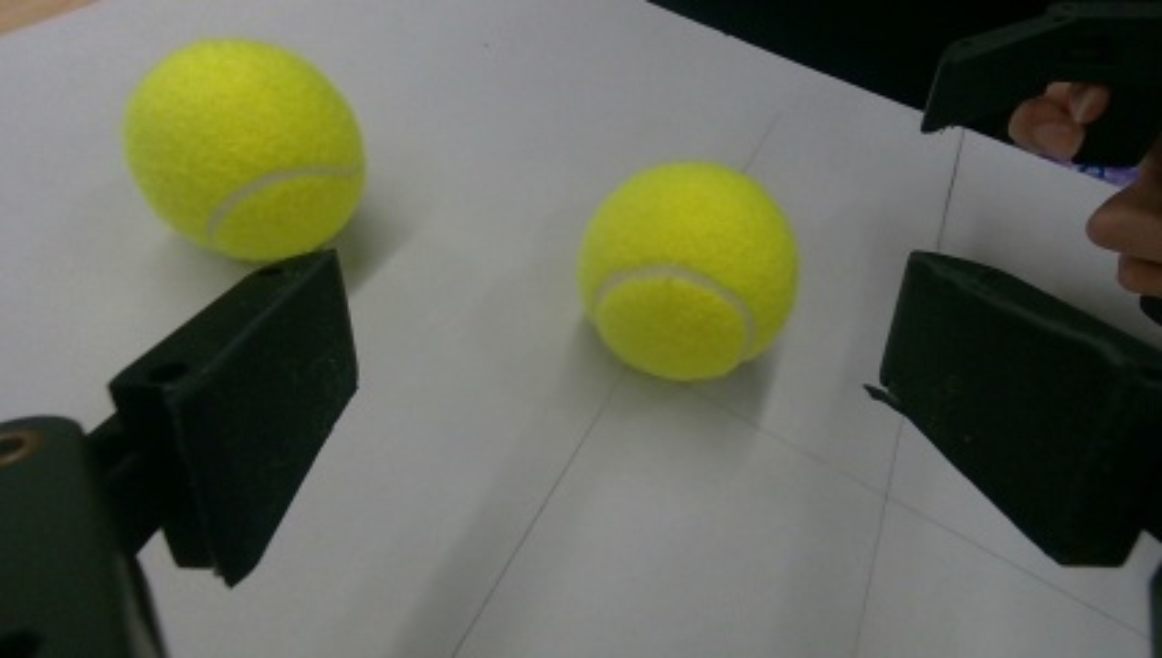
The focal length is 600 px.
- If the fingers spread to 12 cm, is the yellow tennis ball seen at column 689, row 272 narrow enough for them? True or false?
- True
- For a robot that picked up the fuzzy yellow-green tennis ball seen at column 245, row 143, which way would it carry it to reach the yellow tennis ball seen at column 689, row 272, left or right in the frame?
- Right
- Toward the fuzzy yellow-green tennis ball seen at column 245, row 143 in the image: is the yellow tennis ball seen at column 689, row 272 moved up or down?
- Up
